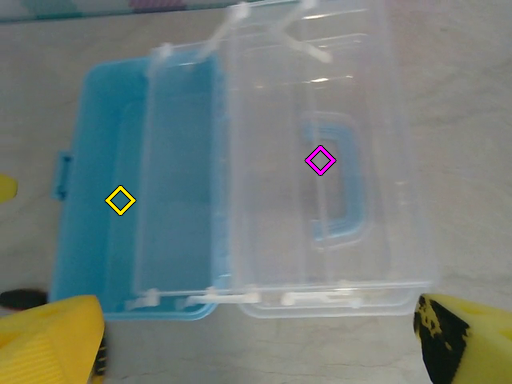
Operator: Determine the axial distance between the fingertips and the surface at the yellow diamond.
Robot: Moving straight along its axis, the tool tip reaches the level of the surface at the yellow diamond after 26 cm.
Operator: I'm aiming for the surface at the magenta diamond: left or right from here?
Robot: Horizontally, the surface at the magenta diamond is offset from the gripper to the right.
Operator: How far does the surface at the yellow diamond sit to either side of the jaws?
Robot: The left/right displacement of the surface at the yellow diamond relative to the tool tip is 16 cm to the left.
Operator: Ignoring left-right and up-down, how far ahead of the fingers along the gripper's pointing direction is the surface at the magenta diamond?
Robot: The gripper's remaining advance to be level with the surface at the magenta diamond is 26 cm.
